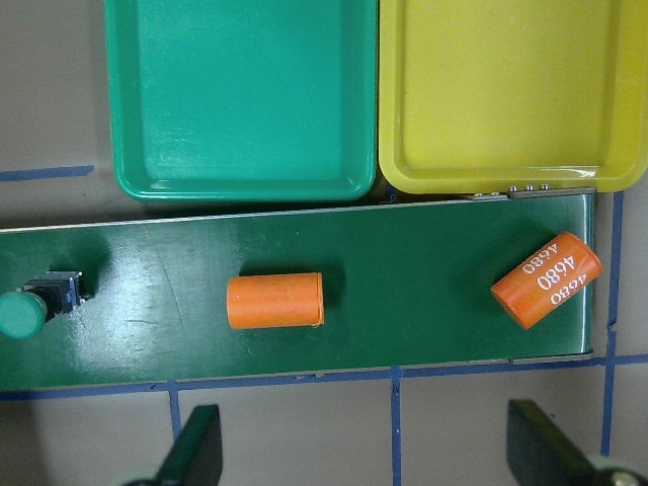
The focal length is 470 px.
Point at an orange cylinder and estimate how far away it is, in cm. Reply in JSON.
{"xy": [563, 265], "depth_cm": 40.6}
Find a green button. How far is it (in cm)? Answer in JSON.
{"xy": [23, 309], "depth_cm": 37.0}
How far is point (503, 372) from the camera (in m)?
0.512
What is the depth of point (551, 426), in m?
0.126
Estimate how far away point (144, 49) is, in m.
0.454
